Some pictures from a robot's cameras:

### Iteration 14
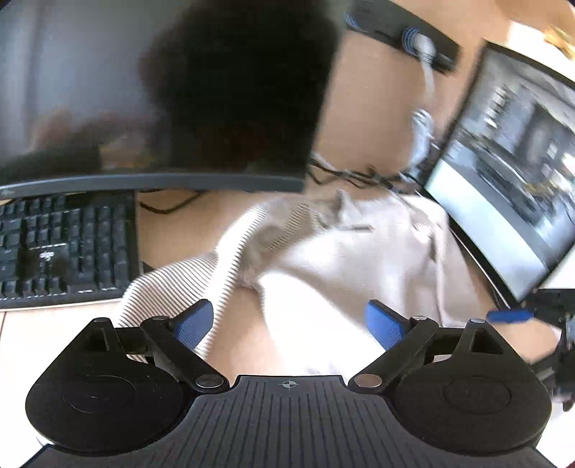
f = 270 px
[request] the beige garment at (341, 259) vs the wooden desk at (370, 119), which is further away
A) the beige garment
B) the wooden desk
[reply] B) the wooden desk
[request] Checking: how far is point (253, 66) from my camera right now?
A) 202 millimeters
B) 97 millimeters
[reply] A) 202 millimeters
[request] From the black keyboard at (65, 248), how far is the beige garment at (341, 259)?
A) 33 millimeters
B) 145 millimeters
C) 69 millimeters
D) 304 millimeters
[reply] D) 304 millimeters

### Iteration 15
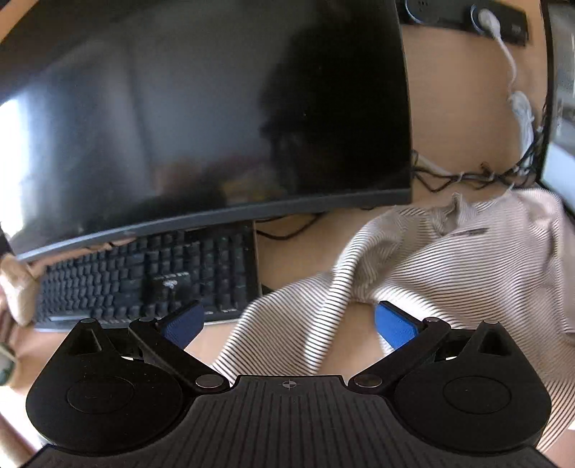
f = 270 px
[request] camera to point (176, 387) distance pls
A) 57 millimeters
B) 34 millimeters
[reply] A) 57 millimeters

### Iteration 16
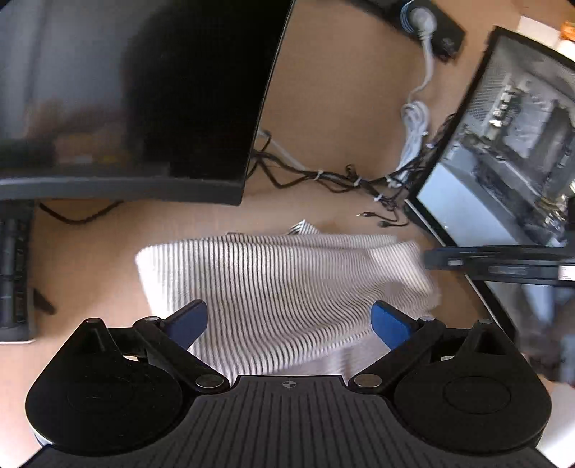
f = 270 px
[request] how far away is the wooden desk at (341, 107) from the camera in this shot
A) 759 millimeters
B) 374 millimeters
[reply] B) 374 millimeters
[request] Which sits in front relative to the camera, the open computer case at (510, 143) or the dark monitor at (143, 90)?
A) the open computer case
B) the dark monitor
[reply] B) the dark monitor
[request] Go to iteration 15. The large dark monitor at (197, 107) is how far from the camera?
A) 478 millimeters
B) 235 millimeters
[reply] B) 235 millimeters
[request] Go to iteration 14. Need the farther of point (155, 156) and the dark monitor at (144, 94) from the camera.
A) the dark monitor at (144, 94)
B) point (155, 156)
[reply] B) point (155, 156)

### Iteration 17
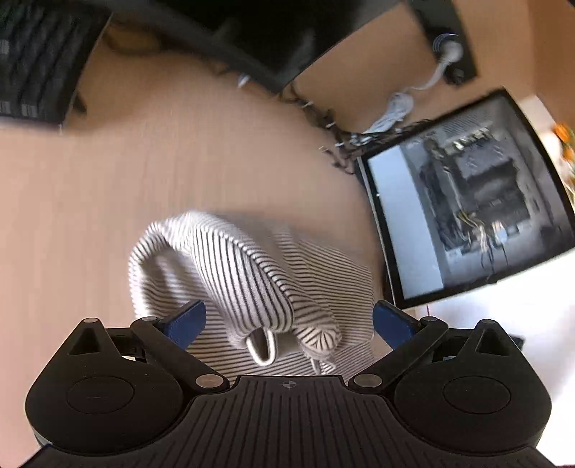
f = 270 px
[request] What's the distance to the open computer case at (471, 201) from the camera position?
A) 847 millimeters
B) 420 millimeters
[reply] B) 420 millimeters
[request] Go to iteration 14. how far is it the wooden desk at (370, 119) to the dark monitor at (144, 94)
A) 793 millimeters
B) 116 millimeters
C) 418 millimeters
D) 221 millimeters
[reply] C) 418 millimeters
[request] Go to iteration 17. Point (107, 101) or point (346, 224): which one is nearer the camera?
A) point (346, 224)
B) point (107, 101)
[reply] B) point (107, 101)
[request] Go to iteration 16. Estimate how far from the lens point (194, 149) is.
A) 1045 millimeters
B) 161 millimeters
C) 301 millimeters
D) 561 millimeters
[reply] B) 161 millimeters
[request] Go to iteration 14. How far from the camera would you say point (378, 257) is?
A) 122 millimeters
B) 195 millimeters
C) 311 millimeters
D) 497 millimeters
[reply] C) 311 millimeters
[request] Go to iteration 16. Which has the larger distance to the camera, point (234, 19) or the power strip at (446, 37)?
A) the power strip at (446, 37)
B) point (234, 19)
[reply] A) the power strip at (446, 37)
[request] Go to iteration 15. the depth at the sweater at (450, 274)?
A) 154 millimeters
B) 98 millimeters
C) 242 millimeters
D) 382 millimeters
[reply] C) 242 millimeters
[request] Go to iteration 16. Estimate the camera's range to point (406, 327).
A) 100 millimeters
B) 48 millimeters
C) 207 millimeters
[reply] A) 100 millimeters
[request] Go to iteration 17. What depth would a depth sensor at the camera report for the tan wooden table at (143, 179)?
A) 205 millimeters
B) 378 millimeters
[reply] A) 205 millimeters
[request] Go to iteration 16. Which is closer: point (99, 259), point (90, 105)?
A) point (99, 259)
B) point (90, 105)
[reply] B) point (90, 105)
